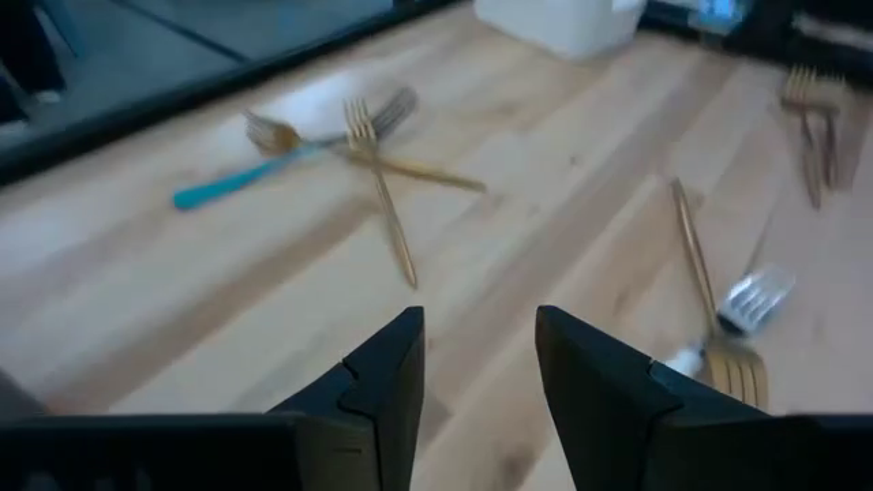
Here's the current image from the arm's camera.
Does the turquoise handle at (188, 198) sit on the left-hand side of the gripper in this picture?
Yep.
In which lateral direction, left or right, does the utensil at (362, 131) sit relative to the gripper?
Left.
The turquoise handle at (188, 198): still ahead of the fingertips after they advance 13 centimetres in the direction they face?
Yep.
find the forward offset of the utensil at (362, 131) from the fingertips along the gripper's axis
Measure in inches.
Roughly 11.5 inches.
